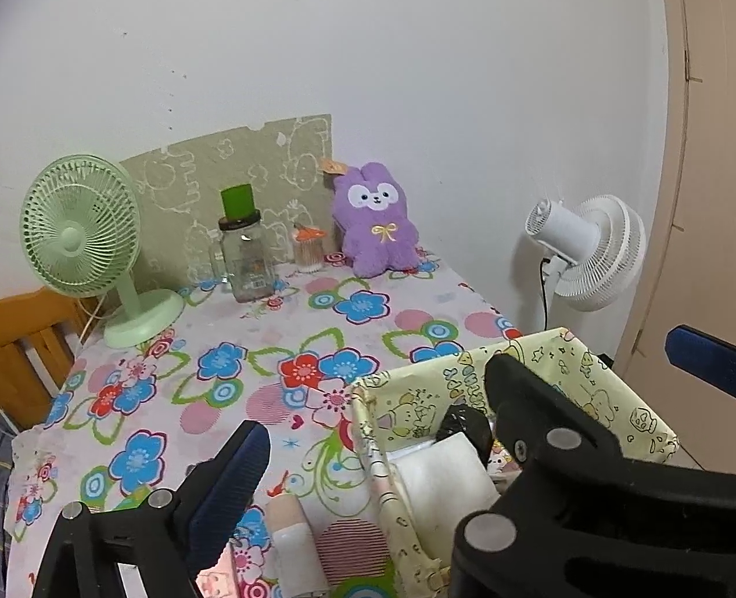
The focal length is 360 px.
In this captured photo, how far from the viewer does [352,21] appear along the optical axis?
0.530 meters

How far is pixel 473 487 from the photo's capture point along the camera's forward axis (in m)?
0.204

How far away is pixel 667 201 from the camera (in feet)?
2.734

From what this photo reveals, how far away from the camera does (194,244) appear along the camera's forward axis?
64.9 cm

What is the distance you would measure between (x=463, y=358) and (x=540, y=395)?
0.191m

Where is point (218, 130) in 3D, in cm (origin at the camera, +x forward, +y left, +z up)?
(56.9, 28.1, 31.3)

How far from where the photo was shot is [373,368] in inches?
16.15

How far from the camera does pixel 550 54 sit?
63.3cm

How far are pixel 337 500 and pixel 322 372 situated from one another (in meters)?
0.172

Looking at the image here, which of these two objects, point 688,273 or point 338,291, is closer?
point 338,291

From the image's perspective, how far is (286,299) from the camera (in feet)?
1.899

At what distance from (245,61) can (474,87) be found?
0.467 meters

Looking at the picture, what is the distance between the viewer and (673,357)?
0.112 m

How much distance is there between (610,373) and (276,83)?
668 mm

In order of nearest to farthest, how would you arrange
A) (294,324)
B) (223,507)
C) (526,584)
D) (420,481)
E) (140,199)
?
(526,584), (223,507), (420,481), (294,324), (140,199)

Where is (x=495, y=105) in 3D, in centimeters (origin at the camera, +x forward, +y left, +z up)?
(68.0, -27.1, 43.9)

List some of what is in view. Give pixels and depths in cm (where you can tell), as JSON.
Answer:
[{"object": "green desk fan", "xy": [81, 234]}, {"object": "small pink-and-white roll", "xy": [293, 545], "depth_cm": 21.8}, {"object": "green lid", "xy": [239, 202], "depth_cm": 52.2}, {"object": "purple plush bunny", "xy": [376, 226], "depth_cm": 60.4}, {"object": "small orange-lidded jar", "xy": [309, 249], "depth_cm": 64.0}]

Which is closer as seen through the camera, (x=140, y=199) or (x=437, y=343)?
(x=437, y=343)
